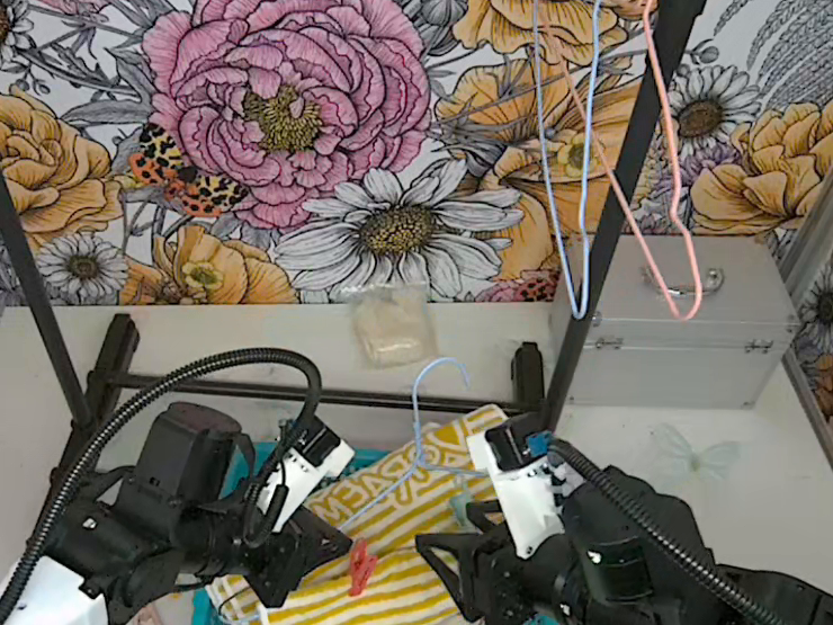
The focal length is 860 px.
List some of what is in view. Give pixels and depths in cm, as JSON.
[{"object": "clear plastic bag", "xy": [394, 324], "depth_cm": 119.6}]
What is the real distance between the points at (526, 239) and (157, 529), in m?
0.763
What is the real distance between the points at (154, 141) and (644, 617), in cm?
81.9
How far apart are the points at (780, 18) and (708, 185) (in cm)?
22.1
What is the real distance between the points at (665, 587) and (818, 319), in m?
0.878
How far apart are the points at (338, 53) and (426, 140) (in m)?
0.159
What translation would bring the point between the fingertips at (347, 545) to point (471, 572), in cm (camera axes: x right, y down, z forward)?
8.4, -1.1, -16.5
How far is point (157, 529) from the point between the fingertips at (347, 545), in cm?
21.2
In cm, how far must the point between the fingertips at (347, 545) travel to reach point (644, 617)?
29.9
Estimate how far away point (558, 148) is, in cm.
107.2
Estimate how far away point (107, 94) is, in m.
1.012
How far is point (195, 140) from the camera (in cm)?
106.4
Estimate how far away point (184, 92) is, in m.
1.010
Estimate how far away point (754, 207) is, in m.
1.151
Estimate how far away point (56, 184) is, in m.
1.111
